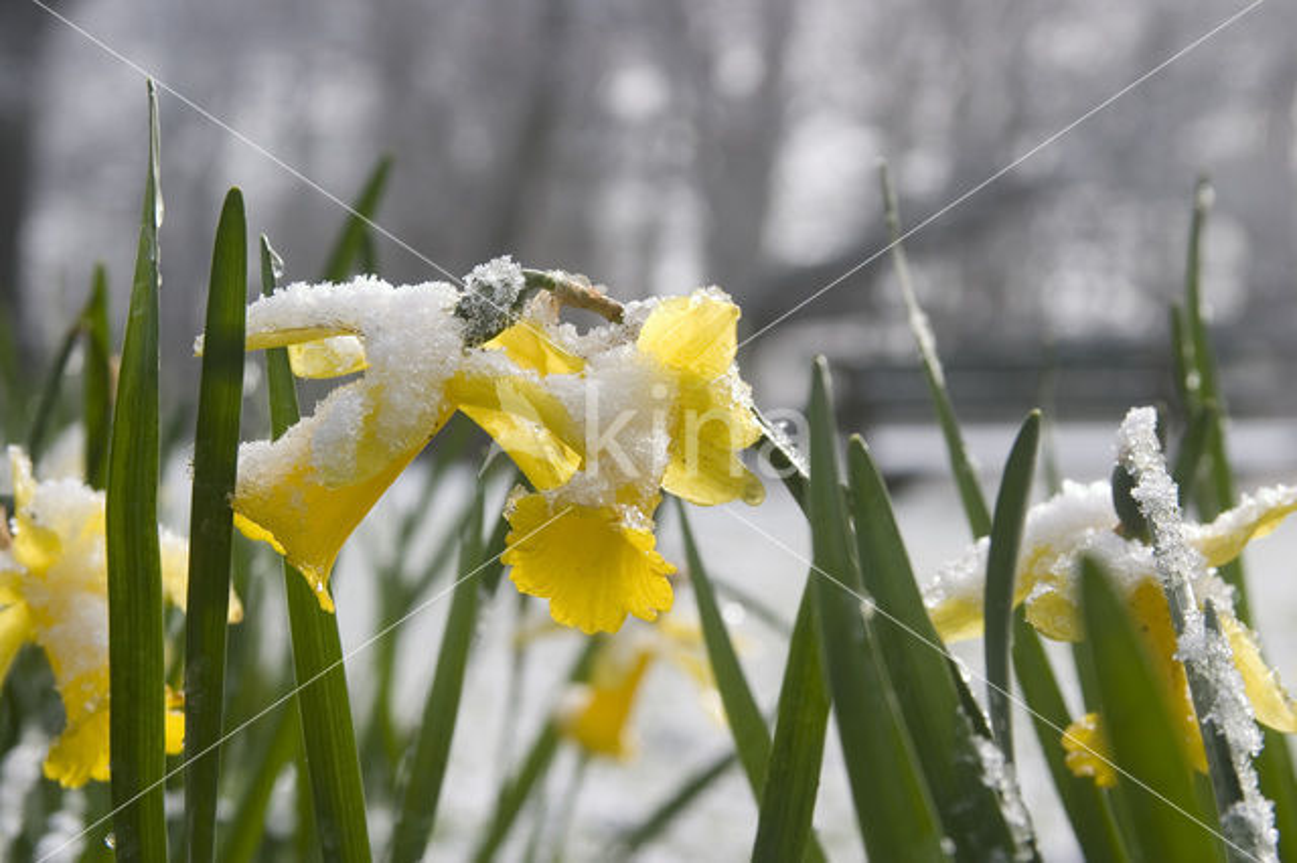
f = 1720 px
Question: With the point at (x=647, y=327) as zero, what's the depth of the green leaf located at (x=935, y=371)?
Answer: 6.8 cm

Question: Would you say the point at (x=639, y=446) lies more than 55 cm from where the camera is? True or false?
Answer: False

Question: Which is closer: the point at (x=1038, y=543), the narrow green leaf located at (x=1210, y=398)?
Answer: The point at (x=1038, y=543)

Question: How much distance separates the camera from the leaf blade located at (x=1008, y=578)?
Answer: 23.0 cm

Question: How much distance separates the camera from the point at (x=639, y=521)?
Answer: 23.5 cm

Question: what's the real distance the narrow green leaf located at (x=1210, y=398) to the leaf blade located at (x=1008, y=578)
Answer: 16.3 cm

